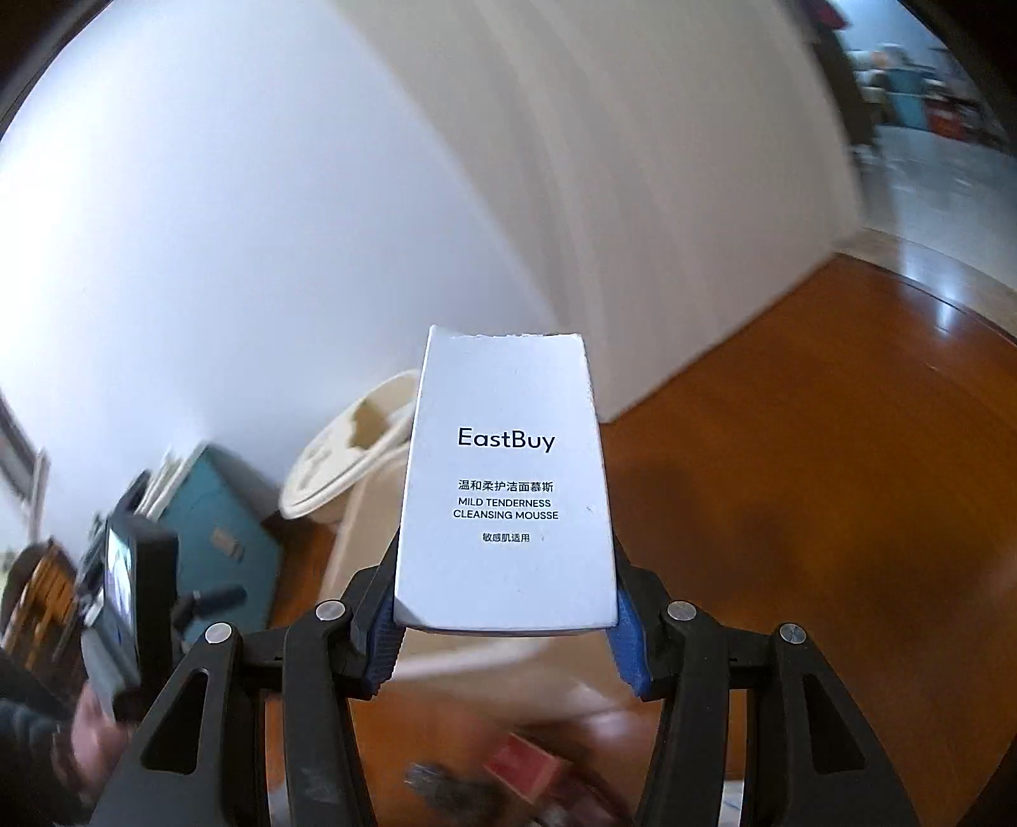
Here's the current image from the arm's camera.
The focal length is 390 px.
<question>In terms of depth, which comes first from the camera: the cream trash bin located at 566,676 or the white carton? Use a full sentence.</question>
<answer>Out of the cream trash bin located at 566,676 and the white carton, closest to the camera is the white carton.</answer>
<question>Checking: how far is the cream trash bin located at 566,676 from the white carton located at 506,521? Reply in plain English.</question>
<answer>Straight-line distance, the cream trash bin located at 566,676 to the white carton located at 506,521: 17.9 cm.</answer>
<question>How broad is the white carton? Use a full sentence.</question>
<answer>A grasp on the white carton requires a jaw opening of about 5.2 cm.</answer>
